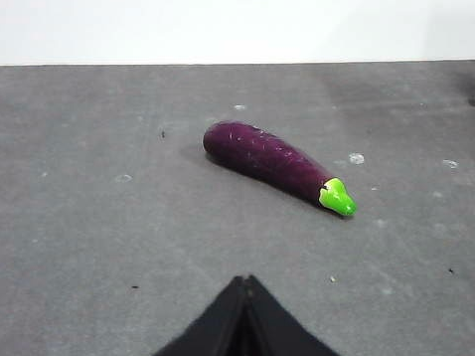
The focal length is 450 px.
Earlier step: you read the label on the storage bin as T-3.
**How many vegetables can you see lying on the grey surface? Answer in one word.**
One

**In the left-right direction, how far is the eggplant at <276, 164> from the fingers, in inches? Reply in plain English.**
Relative to the jaws, the side-to-side position of the eggplant at <276, 164> is 1 inch to the right.

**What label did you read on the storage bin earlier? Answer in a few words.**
The label was T-3.

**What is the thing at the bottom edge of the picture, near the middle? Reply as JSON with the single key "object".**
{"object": "gripper"}

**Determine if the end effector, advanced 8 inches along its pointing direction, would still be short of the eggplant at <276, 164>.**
Yes.

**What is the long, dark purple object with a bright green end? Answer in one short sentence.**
It is an eggplant.

